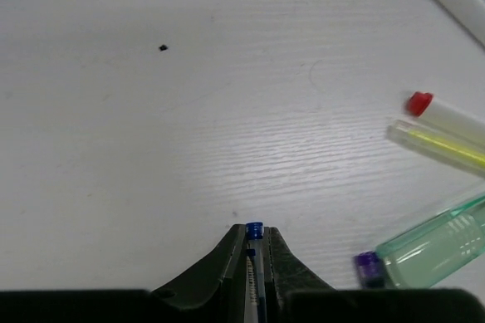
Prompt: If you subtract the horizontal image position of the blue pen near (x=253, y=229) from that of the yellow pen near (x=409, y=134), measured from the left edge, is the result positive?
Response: Yes.

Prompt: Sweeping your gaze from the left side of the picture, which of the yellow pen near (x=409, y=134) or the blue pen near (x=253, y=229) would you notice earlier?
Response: The blue pen.

